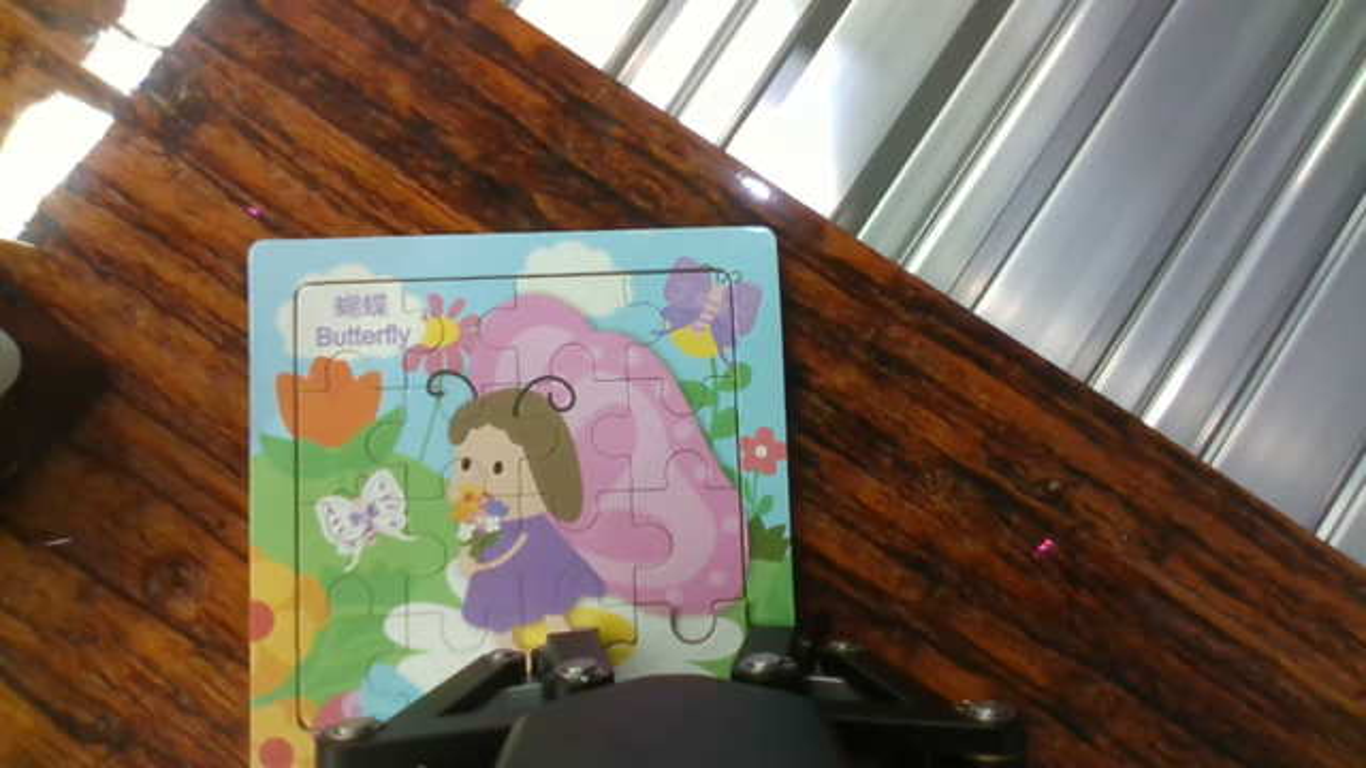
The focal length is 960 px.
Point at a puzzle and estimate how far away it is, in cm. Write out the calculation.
Position in the image: (519, 412)
Edges: (251, 502), (786, 485)
Apparent size = √((786 − 251)² + (502 − 485)²) = 535 px
Physical size ≈ 14.8 cm
Distance from the camera = focal length × physical size / apparent size = 960 × 14.8 / 535 = 26.6 cm
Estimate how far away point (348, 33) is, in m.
0.28
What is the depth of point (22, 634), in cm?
26.7
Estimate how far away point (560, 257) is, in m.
0.27
